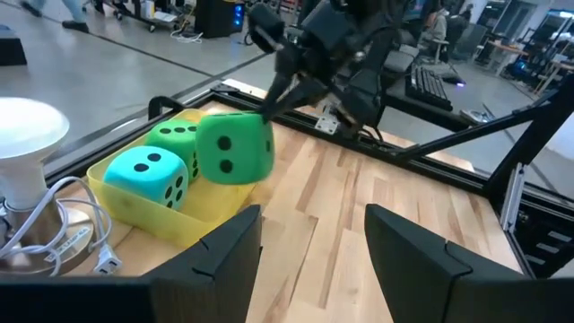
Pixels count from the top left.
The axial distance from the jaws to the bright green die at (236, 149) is 21 cm.
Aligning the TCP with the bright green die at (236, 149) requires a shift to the left.
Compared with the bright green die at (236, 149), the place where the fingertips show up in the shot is lower.
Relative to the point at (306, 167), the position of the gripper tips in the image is lower.
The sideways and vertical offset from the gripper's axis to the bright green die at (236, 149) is 7 cm left and 4 cm down.
